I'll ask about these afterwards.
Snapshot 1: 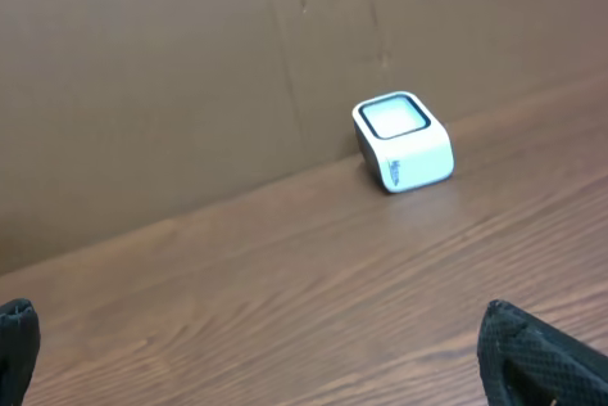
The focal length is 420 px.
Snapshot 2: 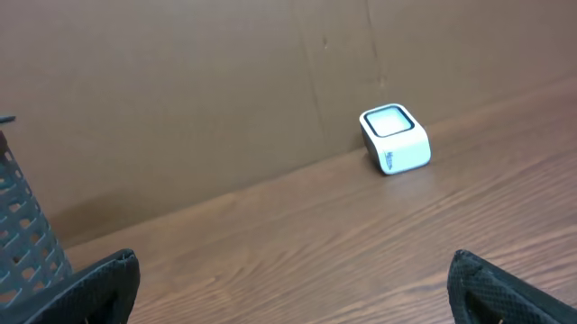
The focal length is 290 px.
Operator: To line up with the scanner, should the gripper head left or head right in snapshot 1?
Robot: Right.
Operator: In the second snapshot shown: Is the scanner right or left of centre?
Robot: Right.
